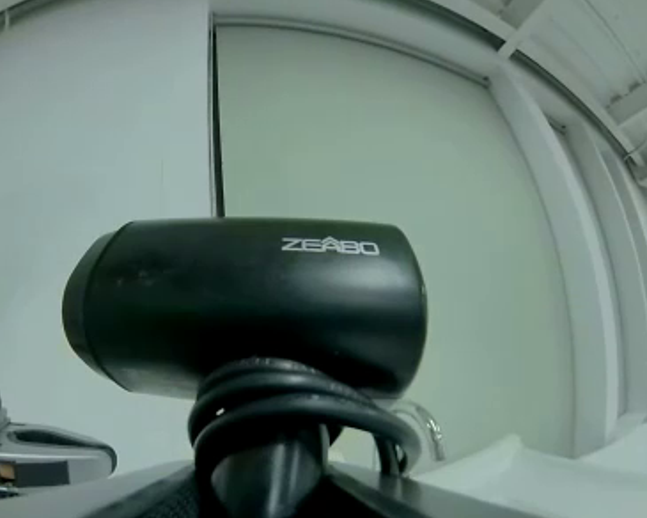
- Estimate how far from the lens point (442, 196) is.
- About 1015 mm.
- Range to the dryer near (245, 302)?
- About 88 mm.
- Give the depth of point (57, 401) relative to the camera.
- About 283 mm.
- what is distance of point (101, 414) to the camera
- About 307 mm.
